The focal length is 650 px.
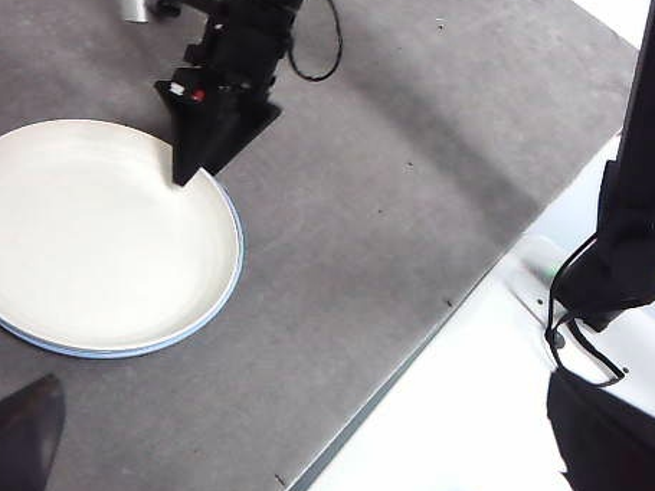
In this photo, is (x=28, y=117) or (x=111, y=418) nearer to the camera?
(x=111, y=418)

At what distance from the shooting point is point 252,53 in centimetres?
48.0

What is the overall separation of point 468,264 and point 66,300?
1.155 ft

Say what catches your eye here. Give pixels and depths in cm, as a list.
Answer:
- stacked plates (95, 236): 49.2 cm
- thin blue crescent (213, 313): 47.6 cm

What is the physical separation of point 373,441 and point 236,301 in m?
0.146

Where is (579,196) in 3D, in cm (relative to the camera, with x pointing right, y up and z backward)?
(27.6, 5.4, -72.8)

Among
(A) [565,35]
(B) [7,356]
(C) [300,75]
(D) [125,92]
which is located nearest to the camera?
(B) [7,356]

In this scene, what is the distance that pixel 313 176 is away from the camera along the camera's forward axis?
61.0 centimetres

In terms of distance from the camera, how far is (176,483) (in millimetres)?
418

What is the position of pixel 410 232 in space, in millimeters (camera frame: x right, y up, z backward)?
(78, 12, -612)

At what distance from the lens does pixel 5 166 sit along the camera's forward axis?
0.494 meters

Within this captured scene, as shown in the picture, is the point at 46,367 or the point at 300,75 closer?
the point at 46,367

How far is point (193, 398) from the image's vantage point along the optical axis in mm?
453

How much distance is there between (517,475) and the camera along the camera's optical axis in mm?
500

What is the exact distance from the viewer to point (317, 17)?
0.759 metres

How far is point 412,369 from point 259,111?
0.241 meters

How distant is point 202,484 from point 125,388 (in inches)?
3.23

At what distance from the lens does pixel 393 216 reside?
0.616 meters
